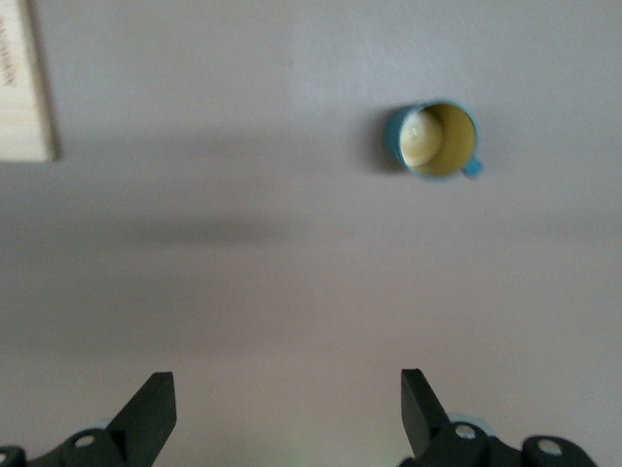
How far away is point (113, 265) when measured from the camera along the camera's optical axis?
0.525 metres

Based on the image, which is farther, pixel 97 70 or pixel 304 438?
pixel 304 438

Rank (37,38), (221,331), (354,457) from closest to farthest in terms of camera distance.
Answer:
(37,38), (221,331), (354,457)

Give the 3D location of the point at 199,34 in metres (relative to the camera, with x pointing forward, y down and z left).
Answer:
(0.438, -0.227, 0.127)

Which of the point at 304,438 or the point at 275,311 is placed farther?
the point at 304,438

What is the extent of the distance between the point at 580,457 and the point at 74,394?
2.262 ft

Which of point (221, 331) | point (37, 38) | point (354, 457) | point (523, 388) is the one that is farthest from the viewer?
point (354, 457)

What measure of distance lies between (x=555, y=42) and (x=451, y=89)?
0.421ft

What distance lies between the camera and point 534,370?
0.587 m

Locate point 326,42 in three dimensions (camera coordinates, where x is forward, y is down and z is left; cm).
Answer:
(44.2, -22.0, -1.8)

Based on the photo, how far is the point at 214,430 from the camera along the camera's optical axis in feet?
2.022

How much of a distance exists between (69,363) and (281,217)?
1.296 feet

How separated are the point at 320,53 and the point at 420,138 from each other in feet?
0.517

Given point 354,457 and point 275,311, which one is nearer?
point 275,311

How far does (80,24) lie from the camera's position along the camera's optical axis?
434mm

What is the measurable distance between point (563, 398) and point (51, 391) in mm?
804

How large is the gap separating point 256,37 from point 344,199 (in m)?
0.218

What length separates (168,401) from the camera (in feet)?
0.474

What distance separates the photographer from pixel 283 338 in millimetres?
564

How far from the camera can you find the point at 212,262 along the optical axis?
0.526 m

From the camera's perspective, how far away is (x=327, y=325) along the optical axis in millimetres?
558

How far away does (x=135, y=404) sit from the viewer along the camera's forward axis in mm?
123

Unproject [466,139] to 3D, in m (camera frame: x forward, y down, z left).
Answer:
(0.410, -0.100, -0.166)
